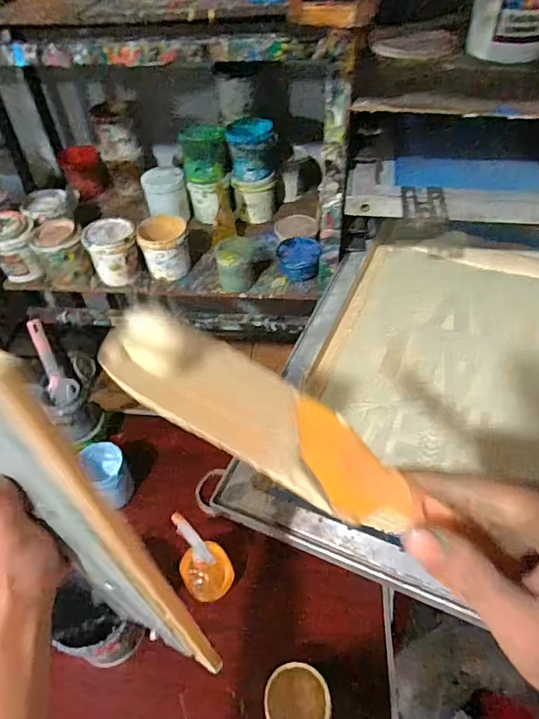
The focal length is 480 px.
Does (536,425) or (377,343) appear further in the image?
(377,343)

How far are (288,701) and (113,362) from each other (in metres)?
0.747

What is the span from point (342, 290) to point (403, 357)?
0.138 m

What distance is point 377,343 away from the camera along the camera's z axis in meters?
0.672

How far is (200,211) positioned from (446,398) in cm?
100.7

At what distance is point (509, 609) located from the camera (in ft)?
0.628

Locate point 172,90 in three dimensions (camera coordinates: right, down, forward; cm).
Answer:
(-25.9, -71.7, 127.8)

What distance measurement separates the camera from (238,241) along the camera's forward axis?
1166 mm

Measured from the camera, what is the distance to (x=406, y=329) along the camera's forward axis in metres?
0.683

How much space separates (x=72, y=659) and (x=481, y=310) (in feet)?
2.521

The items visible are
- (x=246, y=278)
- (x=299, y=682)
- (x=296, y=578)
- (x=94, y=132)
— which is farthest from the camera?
(x=94, y=132)

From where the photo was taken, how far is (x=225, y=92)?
127.6 centimetres

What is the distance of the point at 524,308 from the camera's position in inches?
27.09

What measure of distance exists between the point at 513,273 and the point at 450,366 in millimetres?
207

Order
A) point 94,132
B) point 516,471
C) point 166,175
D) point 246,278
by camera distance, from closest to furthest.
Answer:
point 516,471
point 246,278
point 166,175
point 94,132

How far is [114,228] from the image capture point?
1.197 meters

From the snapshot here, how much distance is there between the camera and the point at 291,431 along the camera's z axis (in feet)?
0.624

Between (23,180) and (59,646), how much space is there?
4.197ft

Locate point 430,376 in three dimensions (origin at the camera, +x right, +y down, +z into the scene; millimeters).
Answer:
(212, 23, 633)

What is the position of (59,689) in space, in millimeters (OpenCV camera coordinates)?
(-287, 450, 654)

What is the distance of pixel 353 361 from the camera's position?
0.657 meters

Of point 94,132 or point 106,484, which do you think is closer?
point 106,484

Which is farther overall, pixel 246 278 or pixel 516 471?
pixel 246 278
